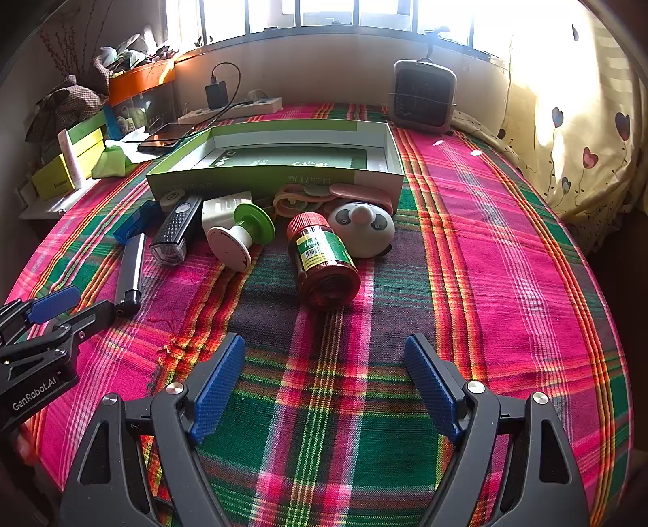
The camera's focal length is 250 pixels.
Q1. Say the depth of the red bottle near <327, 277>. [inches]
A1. 4.5 in.

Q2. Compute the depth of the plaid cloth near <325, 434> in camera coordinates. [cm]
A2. 9.3 cm.

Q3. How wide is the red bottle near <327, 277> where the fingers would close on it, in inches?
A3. 1.1 in.

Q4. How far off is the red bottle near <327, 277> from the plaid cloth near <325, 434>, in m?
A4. 0.073 m.

